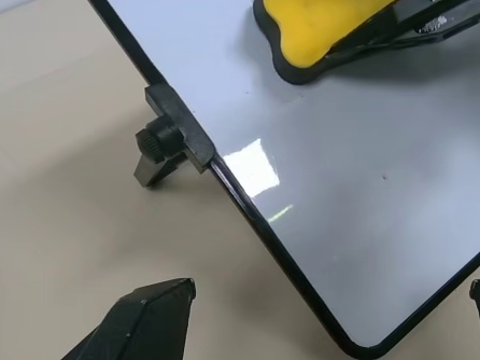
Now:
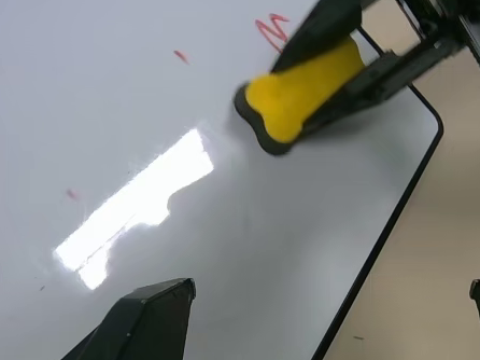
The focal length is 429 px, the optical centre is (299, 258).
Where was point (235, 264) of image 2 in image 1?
[444, 128]
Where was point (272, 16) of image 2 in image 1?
out of view
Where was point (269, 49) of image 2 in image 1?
out of view
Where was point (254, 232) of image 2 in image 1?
[468, 105]
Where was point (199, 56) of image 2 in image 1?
out of view
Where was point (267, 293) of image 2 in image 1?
[467, 165]
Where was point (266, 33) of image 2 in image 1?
out of view
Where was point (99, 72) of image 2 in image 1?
out of view
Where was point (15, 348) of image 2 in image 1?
[259, 137]
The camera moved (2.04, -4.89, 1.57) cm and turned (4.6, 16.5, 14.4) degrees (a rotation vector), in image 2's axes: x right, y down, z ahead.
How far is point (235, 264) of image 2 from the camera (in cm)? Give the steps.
Match in image 1: (444, 128)
Lens distortion: small
Corrected for the turn = (444, 128) rotated by (-4.6, -16.5, -14.4) degrees = (285, 154)
Disparity in y = 154 - 264 = -110 px
Pixels from centre = 154 - 258 = -104 px
Depth = (focal length * move down - pixels from centre * move ahead) / disparity = (429 * (-4.89) - (-104) * 1.57) / (-110) = (-2097.81 - (-163.28)) / (-110) = -1934.53 / (-110) = 17.6 cm
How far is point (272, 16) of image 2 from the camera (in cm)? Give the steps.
Match in image 1: out of view, so can't triangulate
Estimated depth: about 22.9 cm
